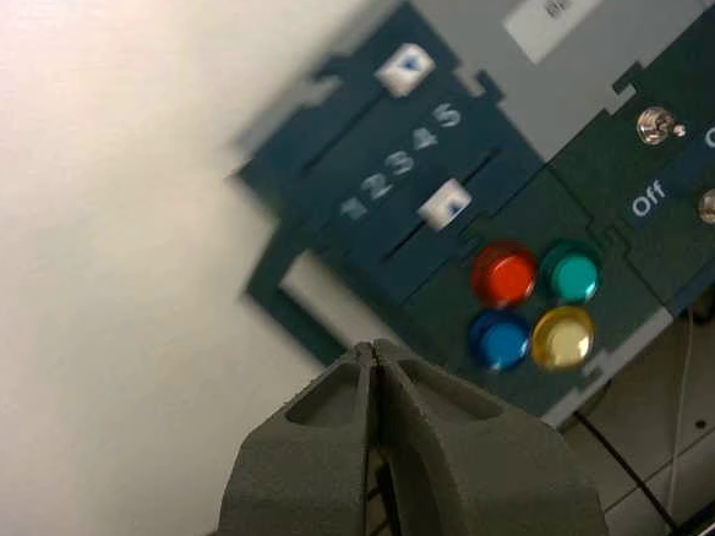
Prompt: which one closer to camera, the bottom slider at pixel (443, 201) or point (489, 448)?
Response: Point (489, 448).

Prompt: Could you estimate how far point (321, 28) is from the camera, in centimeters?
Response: 31.0 cm.

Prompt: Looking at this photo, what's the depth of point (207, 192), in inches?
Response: 12.7 in.

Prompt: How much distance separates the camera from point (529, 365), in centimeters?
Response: 27.7 cm.

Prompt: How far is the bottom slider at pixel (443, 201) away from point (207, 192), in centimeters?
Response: 15.2 cm.

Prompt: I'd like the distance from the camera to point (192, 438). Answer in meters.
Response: 0.356 m.

